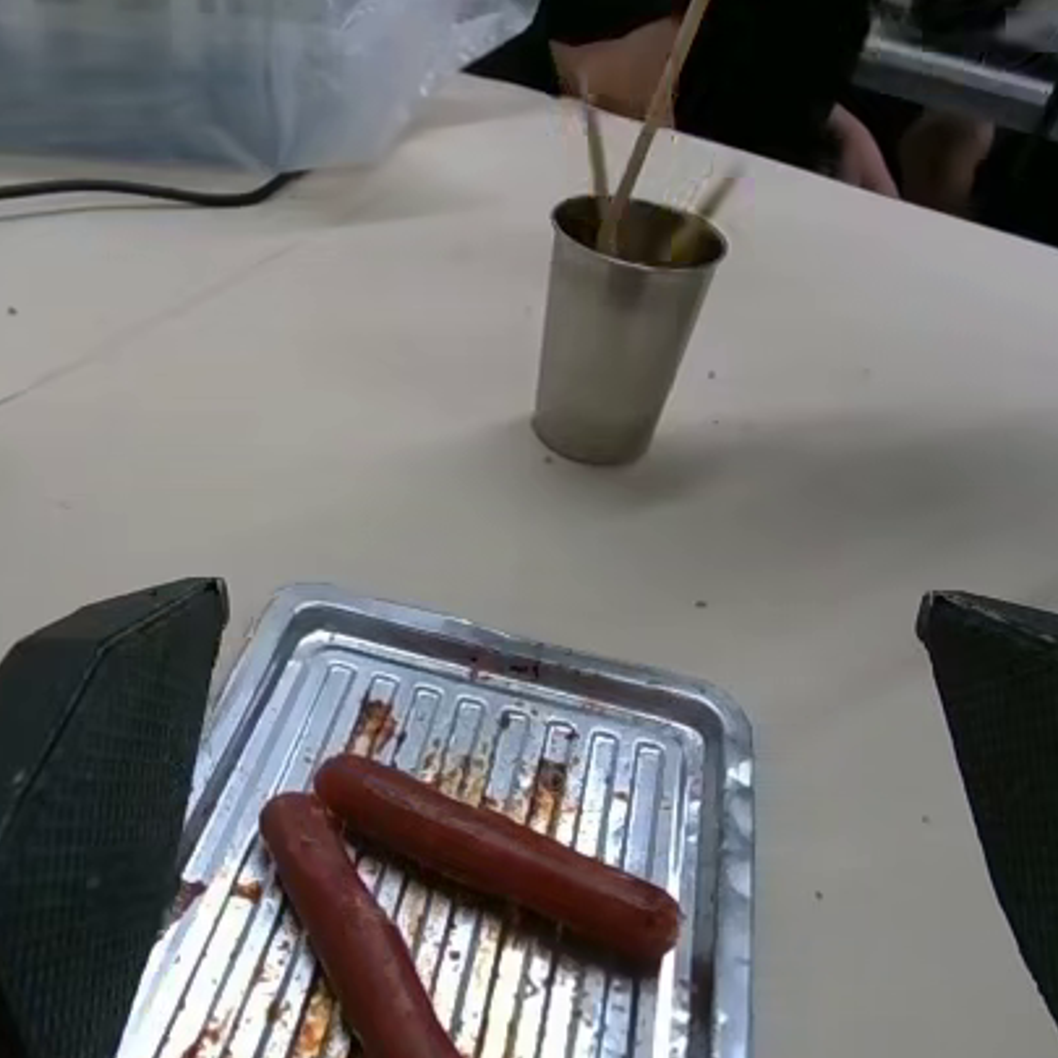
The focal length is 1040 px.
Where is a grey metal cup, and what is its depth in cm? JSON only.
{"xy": [623, 312], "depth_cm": 35.2}
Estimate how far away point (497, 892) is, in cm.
23.0
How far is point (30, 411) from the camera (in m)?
0.364
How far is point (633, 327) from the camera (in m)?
0.356
